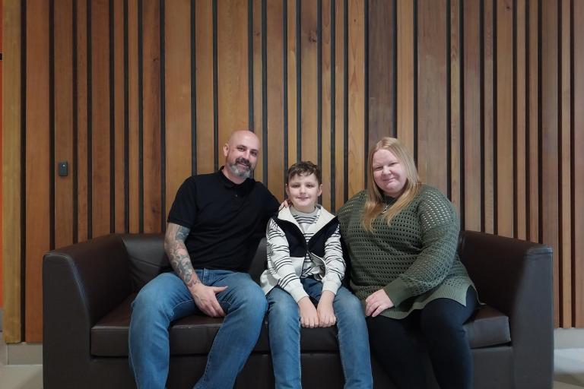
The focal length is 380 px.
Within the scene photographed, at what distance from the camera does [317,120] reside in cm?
280

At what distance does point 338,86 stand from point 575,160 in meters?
1.86

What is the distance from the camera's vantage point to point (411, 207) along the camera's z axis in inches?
79.3

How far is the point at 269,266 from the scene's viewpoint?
2.10m

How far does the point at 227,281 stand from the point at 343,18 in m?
2.04

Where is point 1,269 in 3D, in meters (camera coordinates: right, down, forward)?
(-2.48, 0.64, 3.25)

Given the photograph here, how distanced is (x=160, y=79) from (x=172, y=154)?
21.5 inches

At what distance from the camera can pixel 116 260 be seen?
2301 millimetres

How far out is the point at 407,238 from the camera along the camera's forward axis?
1963 millimetres

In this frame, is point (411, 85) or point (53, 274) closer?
point (53, 274)

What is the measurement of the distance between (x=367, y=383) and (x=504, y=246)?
3.52 ft

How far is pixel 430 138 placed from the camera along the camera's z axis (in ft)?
9.25

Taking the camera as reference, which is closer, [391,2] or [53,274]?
[53,274]

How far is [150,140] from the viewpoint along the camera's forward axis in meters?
2.73

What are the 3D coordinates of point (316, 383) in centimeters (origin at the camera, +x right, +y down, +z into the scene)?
(12, 92, 186)

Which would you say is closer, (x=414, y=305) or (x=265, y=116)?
(x=414, y=305)

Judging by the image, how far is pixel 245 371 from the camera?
73.4 inches

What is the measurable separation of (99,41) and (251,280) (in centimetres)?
203

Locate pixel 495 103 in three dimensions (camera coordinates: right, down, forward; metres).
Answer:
(1.52, -0.68, 2.85)

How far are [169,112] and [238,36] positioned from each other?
740 millimetres

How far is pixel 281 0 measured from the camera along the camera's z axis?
2.76m
